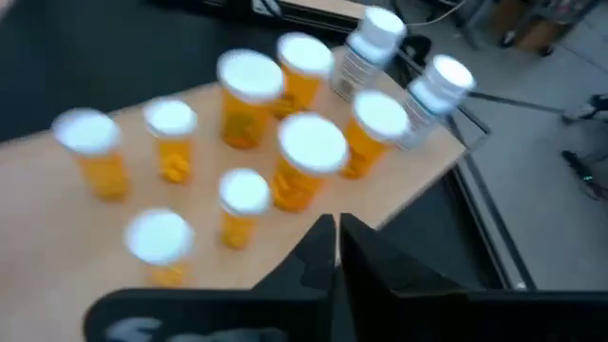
<question>What margin of depth does the point at (x=583, y=204) have over the point at (x=126, y=204)?</question>
<answer>Around 68.3 in</answer>
<question>Is it the point at (x=461, y=26) or the point at (x=390, y=237) that's closer to the camera?</question>
<answer>The point at (x=390, y=237)</answer>
<question>What's the 3D distance the point at (x=583, y=204) to the point at (x=390, y=237)?</question>
<answer>Around 88.6 in</answer>
<question>How far off is the point at (x=47, y=131) from whoever took this picture?</question>
<answer>Around 14.6 in</answer>
<question>which is deeper the point at (x=124, y=240) or the point at (x=499, y=27)</question>
<answer>The point at (x=499, y=27)</answer>
<question>Report the point-to-point distance between the point at (x=124, y=240) and the point at (x=126, y=204).</question>
<answer>Around 1.0 in</answer>
